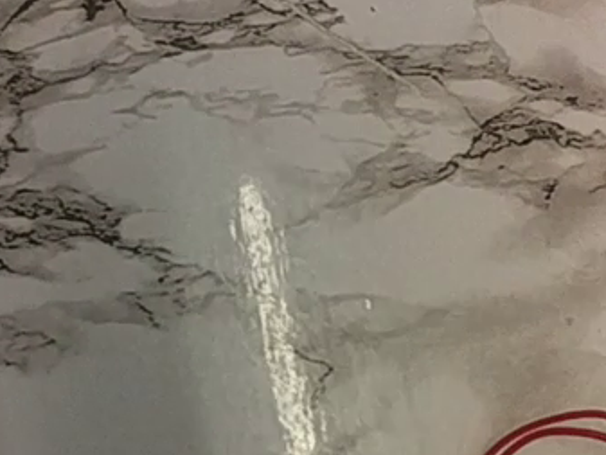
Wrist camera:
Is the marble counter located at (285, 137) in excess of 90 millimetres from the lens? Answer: yes
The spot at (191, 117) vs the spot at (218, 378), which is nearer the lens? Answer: the spot at (218, 378)
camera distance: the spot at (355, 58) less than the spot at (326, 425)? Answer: no
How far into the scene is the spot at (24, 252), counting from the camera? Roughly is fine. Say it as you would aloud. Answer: one hundred forty millimetres
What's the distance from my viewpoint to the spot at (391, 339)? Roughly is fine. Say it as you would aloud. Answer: one hundred forty-four millimetres
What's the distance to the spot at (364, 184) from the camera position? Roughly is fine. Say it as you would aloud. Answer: one hundred fifty-eight millimetres
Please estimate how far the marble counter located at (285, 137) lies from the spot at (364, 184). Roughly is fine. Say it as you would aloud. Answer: twenty-four millimetres
